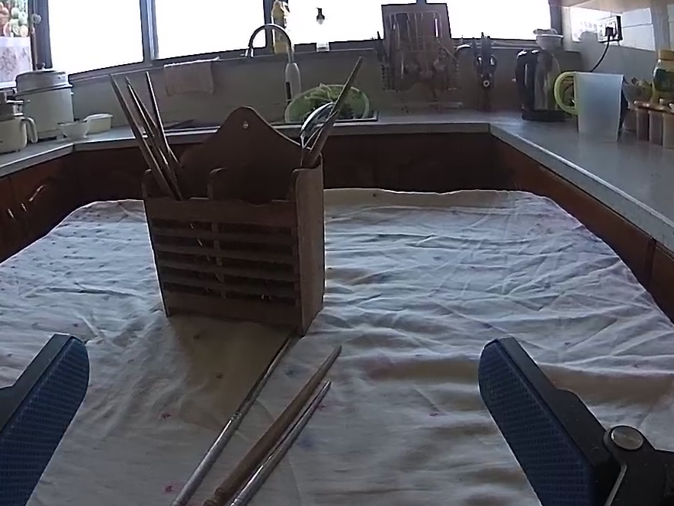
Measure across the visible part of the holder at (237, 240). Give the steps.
True span ≈ 16.0 cm
Edge pixels: (143, 200), (323, 211)
Span in the image = sqrt((323 - 143)^2 + (211 - 200)^2) = 180 px
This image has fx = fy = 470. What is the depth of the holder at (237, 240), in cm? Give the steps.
Distance from the camera = focal length * true span / span in the image = 470 * 16.0 / 180 = 41.8 cm
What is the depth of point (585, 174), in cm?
63.3
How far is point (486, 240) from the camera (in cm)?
54.2
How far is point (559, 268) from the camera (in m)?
0.44
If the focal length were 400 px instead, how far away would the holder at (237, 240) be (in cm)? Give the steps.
Distance from the camera = focal length * true span / span in the image = 400 * 16.0 / 180 = 35.6 cm
